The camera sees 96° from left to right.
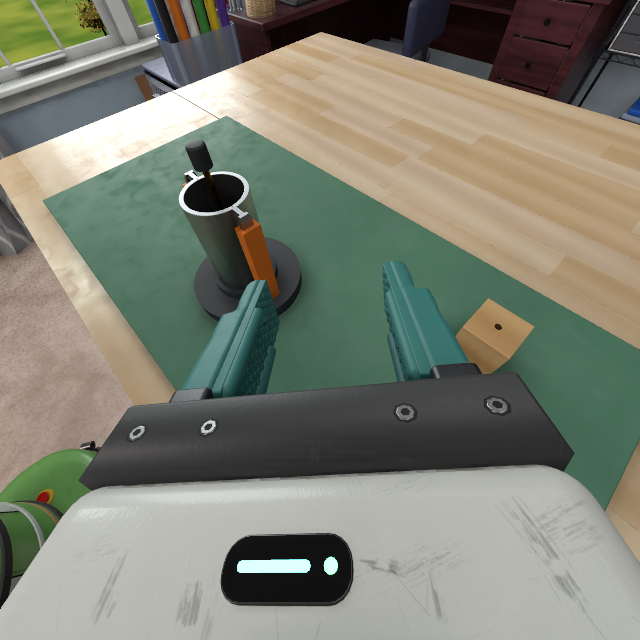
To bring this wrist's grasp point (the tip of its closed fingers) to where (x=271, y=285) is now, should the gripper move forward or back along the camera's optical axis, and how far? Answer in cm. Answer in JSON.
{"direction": "forward", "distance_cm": 12.7}

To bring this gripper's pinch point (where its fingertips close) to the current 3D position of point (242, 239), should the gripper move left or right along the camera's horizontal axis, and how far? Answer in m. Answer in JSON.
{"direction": "left", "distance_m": 0.064}

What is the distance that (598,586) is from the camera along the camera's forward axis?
35mm

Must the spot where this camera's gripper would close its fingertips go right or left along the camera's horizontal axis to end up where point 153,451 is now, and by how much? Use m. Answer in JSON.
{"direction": "left", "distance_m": 0.040}

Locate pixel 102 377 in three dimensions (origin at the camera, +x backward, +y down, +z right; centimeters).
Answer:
(-126.1, 25.1, -94.9)

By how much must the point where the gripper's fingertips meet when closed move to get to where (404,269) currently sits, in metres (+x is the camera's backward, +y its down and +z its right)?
(0.022, -0.009, 0.034)

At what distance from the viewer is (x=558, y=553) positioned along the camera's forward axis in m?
0.038

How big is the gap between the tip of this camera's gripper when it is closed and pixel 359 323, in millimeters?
145

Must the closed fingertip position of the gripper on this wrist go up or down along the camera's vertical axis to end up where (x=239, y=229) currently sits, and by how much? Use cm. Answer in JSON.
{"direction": "up", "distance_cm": 5.5}

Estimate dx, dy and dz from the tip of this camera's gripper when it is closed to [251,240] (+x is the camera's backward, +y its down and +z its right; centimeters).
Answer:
(-7.3, -4.9, -5.7)

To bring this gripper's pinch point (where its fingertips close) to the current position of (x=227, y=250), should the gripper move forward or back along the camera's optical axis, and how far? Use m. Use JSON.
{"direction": "forward", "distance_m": 0.093}

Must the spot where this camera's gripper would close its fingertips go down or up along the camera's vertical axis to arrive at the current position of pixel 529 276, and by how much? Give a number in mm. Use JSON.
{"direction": "up", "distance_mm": 35}

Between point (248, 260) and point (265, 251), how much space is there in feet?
0.056

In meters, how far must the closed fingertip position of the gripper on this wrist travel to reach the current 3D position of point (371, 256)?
0.203

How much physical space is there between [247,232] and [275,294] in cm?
8.6

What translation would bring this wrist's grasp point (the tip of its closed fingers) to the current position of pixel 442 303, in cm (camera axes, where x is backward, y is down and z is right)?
(-14.7, -0.4, 12.3)

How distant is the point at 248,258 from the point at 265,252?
0.015 m

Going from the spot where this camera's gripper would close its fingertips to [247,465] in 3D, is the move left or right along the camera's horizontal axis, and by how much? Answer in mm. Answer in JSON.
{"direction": "left", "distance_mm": 18}

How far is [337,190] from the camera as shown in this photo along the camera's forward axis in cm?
40.4

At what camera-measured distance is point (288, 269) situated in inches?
12.41
